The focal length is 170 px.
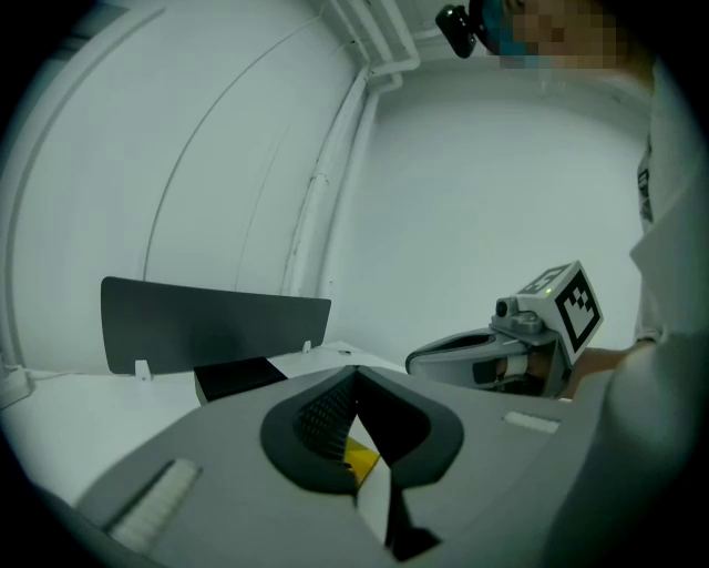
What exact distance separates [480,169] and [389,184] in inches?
22.23

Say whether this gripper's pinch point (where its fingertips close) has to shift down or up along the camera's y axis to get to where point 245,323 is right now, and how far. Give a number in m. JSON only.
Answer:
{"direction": "down", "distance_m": 0.071}

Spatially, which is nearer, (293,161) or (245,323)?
(245,323)

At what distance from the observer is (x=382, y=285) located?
0.910m

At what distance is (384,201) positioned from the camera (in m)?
0.966

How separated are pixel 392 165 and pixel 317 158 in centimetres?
53.5

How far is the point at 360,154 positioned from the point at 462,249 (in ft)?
2.691

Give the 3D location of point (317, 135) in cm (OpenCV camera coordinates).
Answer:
(-19.6, -75.8, 68.1)

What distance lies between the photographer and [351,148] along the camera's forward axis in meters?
0.912

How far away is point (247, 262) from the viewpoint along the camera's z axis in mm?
556

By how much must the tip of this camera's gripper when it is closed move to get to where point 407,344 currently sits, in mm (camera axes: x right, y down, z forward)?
(258, 262, 707)

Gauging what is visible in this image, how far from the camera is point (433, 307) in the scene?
782 millimetres

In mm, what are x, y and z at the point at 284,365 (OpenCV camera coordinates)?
(-264, 304, 556)

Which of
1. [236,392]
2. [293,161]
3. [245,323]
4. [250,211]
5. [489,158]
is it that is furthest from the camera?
[489,158]

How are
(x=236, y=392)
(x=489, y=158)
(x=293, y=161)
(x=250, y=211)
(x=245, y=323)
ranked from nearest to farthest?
(x=236, y=392)
(x=245, y=323)
(x=250, y=211)
(x=293, y=161)
(x=489, y=158)

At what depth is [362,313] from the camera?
3.094ft

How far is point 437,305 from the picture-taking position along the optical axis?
77.7 centimetres

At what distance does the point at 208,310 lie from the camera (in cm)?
36.2

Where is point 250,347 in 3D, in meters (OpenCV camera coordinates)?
(-0.351, 0.216, 0.488)

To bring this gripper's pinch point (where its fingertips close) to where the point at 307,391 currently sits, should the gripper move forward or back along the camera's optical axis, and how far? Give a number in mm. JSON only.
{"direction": "back", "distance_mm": 44}

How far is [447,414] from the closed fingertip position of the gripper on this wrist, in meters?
0.070

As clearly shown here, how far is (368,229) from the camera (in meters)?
0.991

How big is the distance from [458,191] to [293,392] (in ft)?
3.573

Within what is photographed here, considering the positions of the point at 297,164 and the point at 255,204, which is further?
the point at 297,164

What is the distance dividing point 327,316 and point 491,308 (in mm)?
793

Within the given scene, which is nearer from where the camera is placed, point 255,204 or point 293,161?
point 255,204

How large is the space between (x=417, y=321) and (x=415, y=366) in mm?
727
